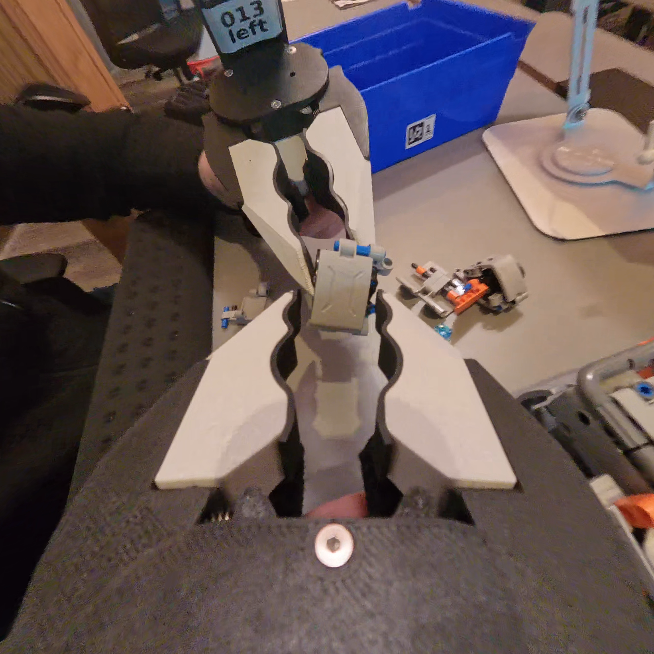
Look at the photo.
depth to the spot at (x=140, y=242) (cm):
37.9
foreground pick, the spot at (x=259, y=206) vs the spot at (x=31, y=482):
spot at (x=259, y=206)
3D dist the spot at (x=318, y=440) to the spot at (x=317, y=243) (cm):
20.8
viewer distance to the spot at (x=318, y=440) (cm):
24.4
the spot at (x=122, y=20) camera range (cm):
187.8
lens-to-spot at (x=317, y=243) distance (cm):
35.3
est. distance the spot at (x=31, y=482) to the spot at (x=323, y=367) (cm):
25.0
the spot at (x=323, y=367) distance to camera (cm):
27.7
